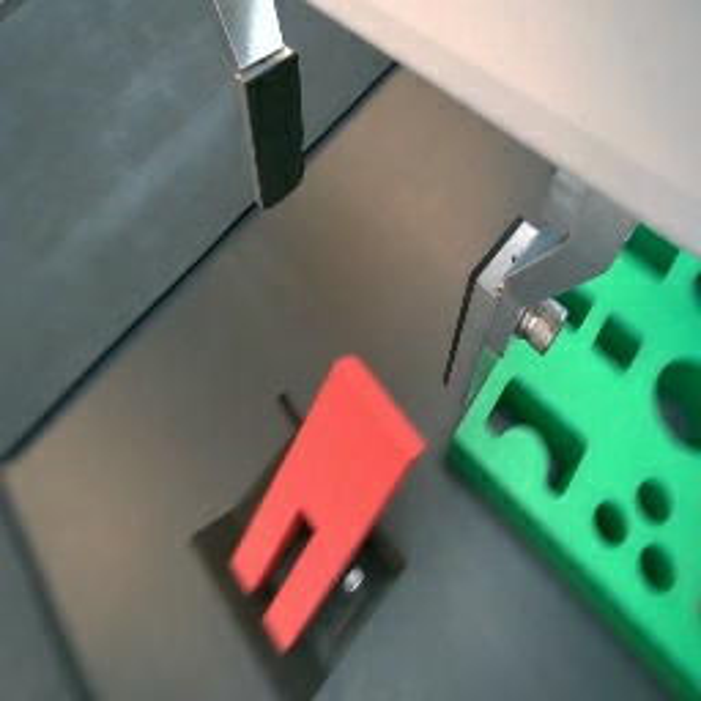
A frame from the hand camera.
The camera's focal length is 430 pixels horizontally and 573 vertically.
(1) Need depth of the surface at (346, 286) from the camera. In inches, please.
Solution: 15.9 in
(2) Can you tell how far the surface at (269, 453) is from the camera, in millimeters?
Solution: 365 mm
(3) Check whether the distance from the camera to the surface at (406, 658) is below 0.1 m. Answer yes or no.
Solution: No
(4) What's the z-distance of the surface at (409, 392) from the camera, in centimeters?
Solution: 37.0 cm
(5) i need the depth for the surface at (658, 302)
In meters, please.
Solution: 0.321 m
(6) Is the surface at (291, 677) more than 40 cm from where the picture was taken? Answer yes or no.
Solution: No
